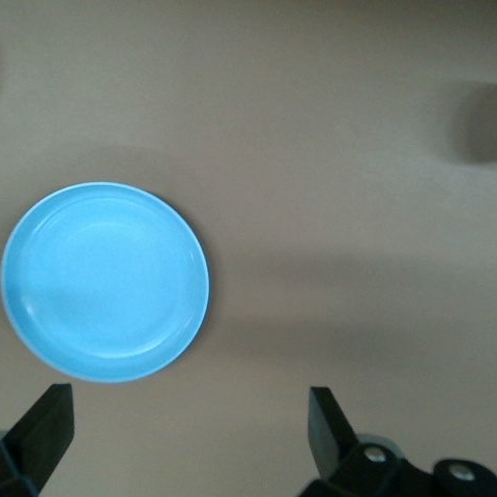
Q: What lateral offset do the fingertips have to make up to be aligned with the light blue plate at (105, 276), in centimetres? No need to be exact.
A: Left 10 centimetres.
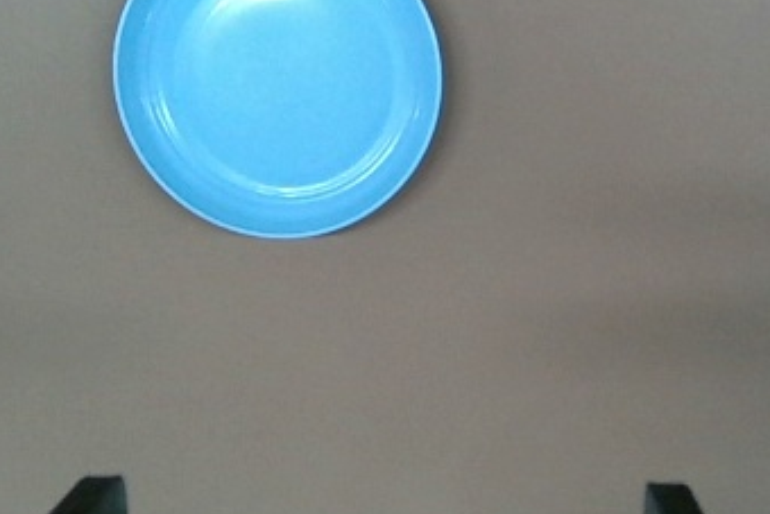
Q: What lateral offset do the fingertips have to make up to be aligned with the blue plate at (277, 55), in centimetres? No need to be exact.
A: Left 9 centimetres.
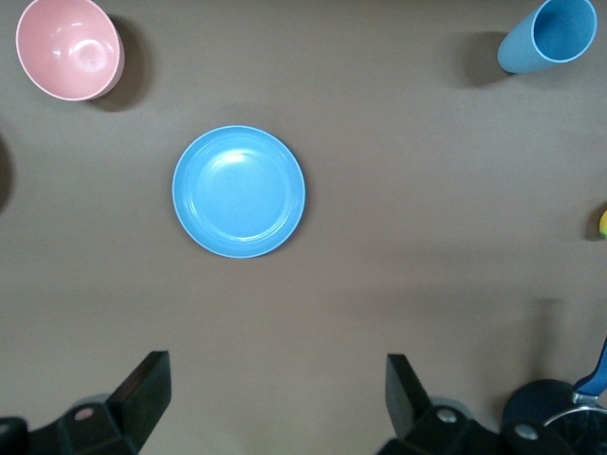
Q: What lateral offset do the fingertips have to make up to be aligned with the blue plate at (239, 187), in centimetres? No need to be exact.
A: Left 9 centimetres.
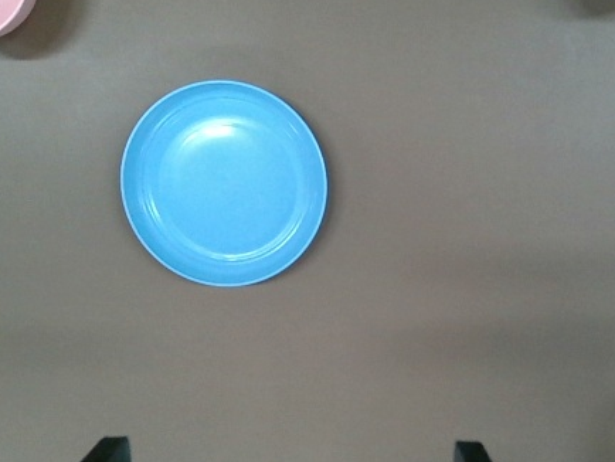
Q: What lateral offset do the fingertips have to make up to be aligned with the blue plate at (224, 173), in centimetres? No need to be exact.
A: Left 9 centimetres.
